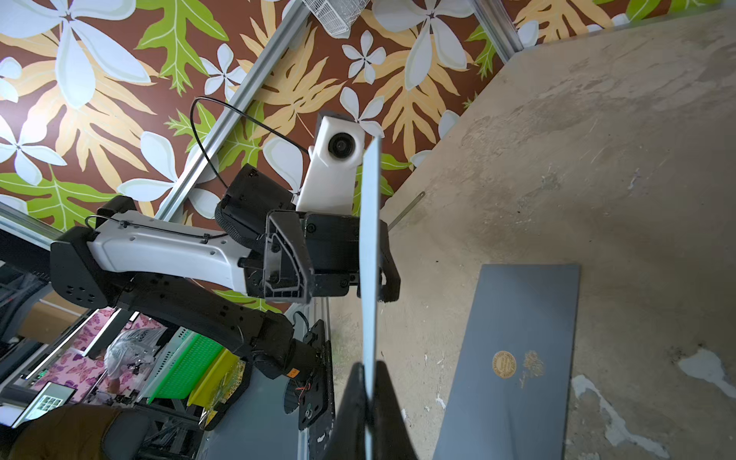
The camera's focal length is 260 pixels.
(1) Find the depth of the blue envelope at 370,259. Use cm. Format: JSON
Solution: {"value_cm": 8.0}
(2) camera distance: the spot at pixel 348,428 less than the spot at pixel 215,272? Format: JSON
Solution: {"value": true}
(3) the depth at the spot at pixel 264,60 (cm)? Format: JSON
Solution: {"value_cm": 53.1}
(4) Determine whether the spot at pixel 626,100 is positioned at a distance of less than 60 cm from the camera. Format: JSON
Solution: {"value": true}
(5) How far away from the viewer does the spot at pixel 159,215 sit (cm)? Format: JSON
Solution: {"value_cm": 61.7}
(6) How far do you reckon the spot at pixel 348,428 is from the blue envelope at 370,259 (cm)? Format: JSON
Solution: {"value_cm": 4.1}
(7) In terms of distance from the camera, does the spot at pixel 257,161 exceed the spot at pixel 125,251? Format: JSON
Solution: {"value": true}
